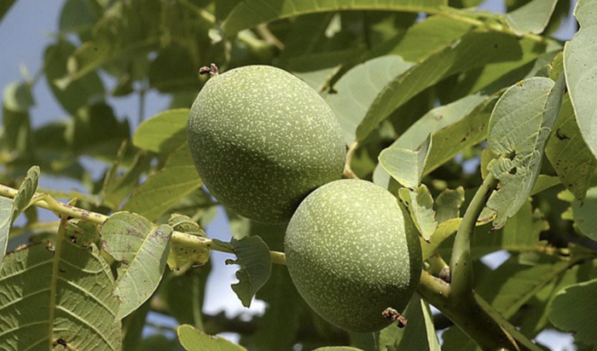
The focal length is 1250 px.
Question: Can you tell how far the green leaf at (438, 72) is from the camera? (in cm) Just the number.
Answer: 43.2

